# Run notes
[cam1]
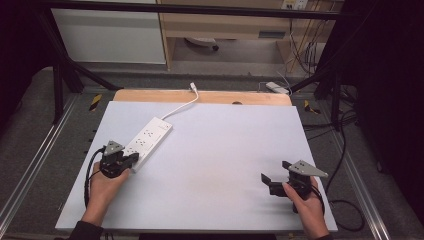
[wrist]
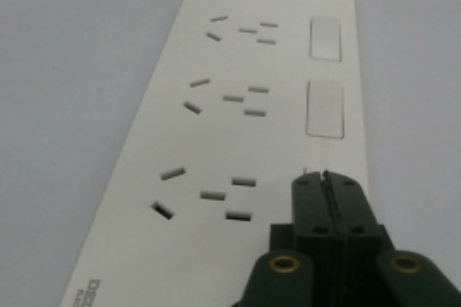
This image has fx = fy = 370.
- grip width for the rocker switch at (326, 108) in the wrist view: 14 mm.
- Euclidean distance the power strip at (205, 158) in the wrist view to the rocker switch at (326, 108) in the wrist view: 51 mm.
